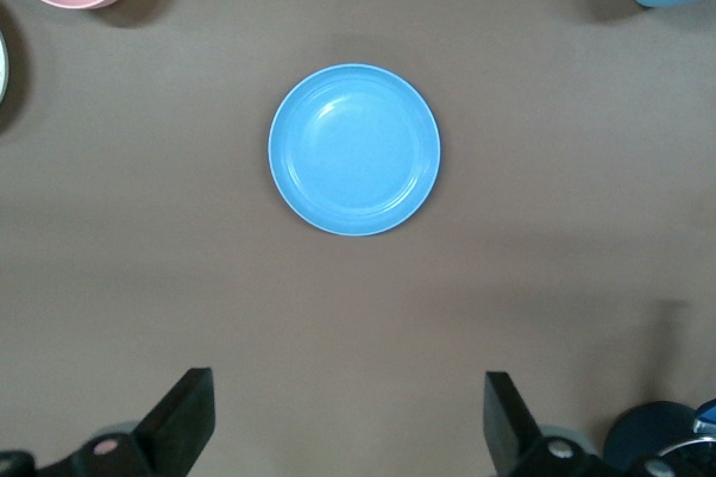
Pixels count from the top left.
Within 40 millimetres, is the end effector aimed at the blue plate @ column 355, row 148?
=> no
What's the camera depth reading for the blue plate @ column 355, row 148?
=> 549 millimetres
